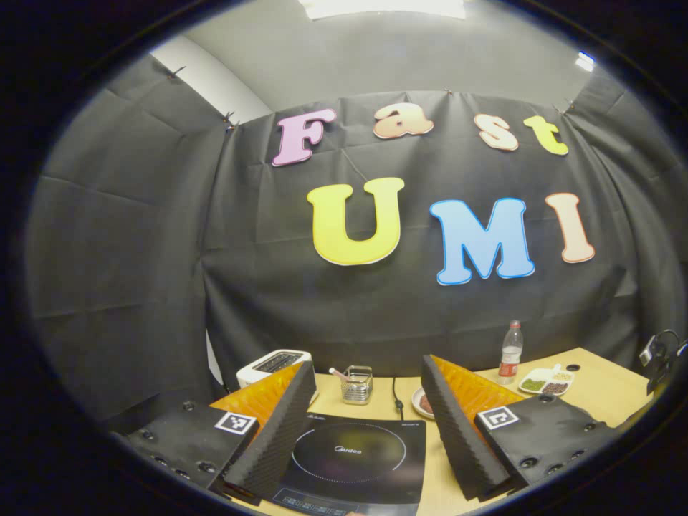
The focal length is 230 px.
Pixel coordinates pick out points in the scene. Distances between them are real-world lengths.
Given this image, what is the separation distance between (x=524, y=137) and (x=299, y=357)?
1.348 metres

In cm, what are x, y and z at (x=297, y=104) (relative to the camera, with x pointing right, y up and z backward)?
(-59.7, 208.4, -211.9)

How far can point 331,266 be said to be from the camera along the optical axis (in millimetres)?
763

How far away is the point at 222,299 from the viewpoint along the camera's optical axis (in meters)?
0.826

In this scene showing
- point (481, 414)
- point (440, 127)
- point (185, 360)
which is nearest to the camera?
point (481, 414)

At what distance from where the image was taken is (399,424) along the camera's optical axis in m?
0.346

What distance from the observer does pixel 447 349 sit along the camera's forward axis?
2.130 feet

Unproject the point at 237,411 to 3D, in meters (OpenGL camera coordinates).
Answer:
(-0.051, -0.080, -0.075)

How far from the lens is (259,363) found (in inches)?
20.11

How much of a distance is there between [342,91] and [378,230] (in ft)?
7.602

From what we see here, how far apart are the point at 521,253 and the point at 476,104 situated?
89.2 centimetres

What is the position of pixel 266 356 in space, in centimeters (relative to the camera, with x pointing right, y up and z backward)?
(-22.0, -30.9, -56.0)

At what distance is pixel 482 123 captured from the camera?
0.729 meters

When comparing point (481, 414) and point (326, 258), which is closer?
point (481, 414)

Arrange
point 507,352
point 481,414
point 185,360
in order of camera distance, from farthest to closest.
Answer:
point 185,360, point 507,352, point 481,414

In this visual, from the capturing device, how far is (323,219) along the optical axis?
0.796 metres

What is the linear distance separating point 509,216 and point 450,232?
0.812 ft

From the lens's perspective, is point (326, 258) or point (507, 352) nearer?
point (507, 352)

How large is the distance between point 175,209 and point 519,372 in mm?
1470

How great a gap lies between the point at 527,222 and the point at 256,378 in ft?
3.276

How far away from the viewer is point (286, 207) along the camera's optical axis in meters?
0.843

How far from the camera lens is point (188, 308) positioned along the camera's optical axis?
2.450 ft

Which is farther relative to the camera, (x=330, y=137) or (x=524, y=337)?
(x=330, y=137)
